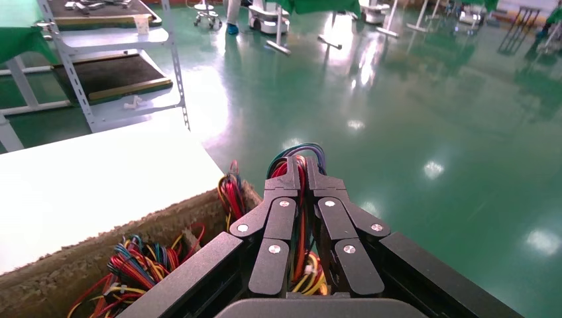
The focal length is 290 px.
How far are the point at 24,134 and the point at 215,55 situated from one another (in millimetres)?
2089

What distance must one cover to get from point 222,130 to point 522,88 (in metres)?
3.698

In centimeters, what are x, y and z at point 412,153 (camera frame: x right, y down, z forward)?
(95.9, -6.6, 214.1)

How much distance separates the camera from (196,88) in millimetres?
2764

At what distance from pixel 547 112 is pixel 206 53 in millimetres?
3811

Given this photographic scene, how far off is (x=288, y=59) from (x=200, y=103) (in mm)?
1408

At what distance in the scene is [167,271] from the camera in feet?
0.994

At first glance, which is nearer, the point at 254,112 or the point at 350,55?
the point at 254,112

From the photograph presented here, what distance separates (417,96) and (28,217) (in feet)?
10.274

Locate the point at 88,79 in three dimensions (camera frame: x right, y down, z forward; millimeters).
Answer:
(-1117, -476, 1642)

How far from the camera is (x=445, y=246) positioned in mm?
1507

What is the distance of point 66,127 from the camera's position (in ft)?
6.496

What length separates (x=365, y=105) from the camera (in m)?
2.699

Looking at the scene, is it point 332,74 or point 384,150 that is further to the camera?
point 332,74

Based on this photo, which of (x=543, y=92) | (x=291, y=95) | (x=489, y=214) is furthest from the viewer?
(x=543, y=92)

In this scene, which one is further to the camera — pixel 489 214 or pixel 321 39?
pixel 321 39

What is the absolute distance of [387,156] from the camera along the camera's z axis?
208.7cm

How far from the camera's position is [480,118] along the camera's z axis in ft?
8.859

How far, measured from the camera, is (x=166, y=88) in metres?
1.734

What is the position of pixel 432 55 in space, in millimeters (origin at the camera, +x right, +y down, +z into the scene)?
(2177, -1552, 4194)

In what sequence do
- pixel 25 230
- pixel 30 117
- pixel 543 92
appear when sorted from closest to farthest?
pixel 25 230
pixel 30 117
pixel 543 92

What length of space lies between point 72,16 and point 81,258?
157.5cm

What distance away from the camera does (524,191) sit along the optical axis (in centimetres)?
191.4
